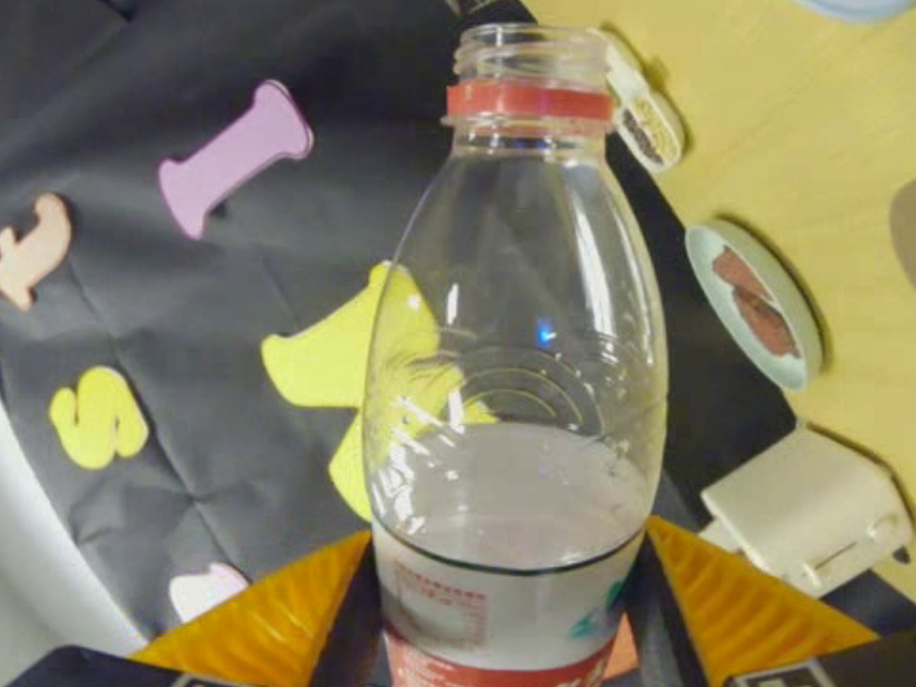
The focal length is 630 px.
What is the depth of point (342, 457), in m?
0.880
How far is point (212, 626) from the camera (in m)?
0.090
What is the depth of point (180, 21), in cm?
95.2
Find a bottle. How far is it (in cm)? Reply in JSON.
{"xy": [516, 367], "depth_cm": 10.2}
